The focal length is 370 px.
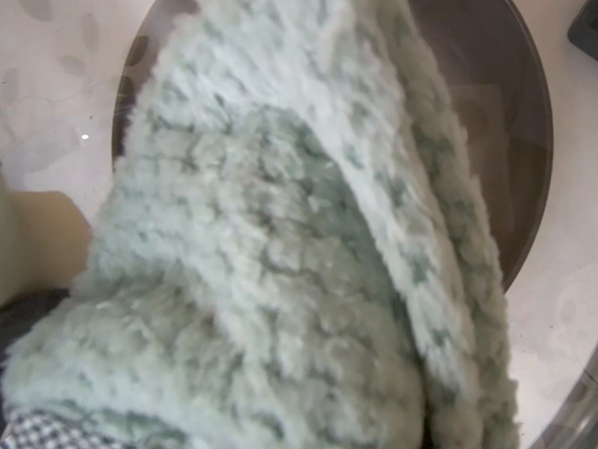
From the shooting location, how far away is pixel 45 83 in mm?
417

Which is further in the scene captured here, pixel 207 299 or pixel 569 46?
pixel 569 46

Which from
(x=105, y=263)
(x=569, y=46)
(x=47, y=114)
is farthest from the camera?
(x=47, y=114)

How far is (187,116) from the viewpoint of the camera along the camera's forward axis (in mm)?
71

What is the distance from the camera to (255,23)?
0.06 m

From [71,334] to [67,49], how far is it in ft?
1.34

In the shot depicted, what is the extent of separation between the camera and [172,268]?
0.07 m

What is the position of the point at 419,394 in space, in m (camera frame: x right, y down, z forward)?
(0.022, 0.029, 0.064)

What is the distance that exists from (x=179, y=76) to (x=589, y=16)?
12.95 inches

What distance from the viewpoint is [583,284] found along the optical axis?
0.27m

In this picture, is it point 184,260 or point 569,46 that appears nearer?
point 184,260

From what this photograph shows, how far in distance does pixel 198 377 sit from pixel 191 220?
2.5cm

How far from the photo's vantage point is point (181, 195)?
71 millimetres

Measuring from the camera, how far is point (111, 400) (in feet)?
0.25

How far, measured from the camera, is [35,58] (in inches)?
16.47

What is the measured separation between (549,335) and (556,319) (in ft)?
0.05

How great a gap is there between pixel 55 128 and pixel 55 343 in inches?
15.55

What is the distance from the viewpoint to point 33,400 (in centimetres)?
8.7

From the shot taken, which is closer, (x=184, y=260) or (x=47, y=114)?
(x=184, y=260)

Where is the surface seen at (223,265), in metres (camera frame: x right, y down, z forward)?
(-0.012, 0.006, 0.067)

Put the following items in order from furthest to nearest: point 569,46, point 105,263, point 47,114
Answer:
point 47,114 > point 569,46 > point 105,263

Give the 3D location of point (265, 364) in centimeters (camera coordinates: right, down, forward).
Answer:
(-0.5, 2.1, 6.4)
